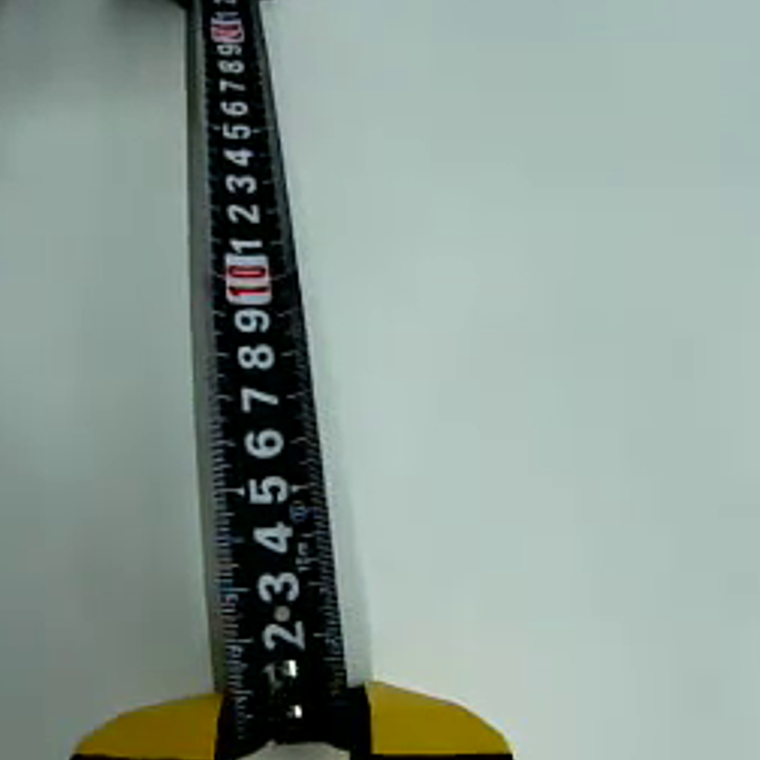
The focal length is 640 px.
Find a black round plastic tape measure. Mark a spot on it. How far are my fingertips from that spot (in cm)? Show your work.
Where the fingertips would meet: at (310, 665), depth ≈ 12.5 cm
Black round plastic tape measure: at (281, 661), depth ≈ 10.7 cm
Forward = object depth − fingertip depth = 10.7 − 12.5 = -1.8 cm
Right of the fingertips ≈ -0.6 cm
Down from the fingertips ≈ -1.0 cm
Total distance = √(forward² + right² + down²) = √((-1.8)² + (-0.6)² + (-1.0)²) = 2.1 cm
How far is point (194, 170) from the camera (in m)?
0.162
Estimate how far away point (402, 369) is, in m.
0.149
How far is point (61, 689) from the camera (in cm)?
12.5
